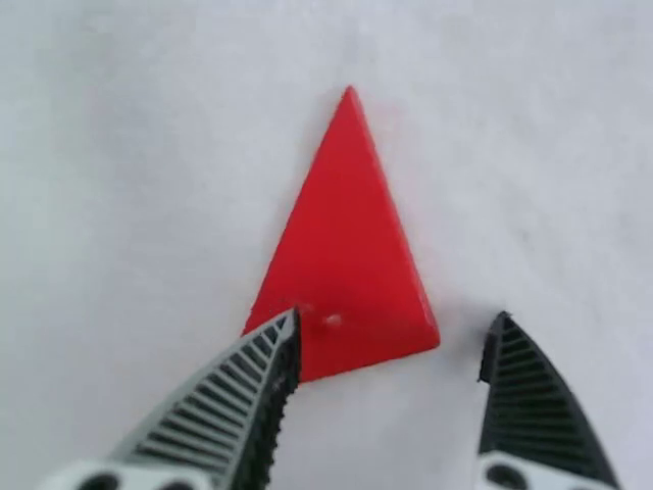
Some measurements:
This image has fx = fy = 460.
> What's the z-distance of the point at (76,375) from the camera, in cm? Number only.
15.6
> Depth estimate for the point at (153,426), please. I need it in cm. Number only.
8.5
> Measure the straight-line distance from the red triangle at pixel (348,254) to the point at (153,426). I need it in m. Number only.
0.059
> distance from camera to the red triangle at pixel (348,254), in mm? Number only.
118
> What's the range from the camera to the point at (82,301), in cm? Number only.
15.0
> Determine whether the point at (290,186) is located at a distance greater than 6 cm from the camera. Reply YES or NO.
YES
